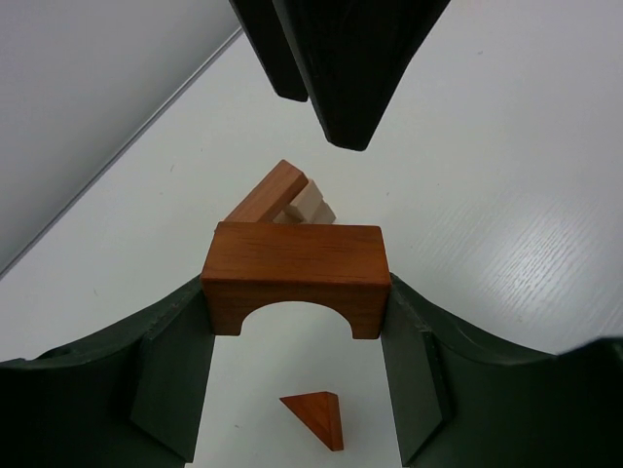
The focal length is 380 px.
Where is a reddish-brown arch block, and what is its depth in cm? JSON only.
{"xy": [260, 263], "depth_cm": 12.3}
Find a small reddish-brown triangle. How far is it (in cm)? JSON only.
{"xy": [316, 409], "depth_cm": 29.1}
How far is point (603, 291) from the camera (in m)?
0.28
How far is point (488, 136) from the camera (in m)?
0.38
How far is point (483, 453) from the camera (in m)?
0.06
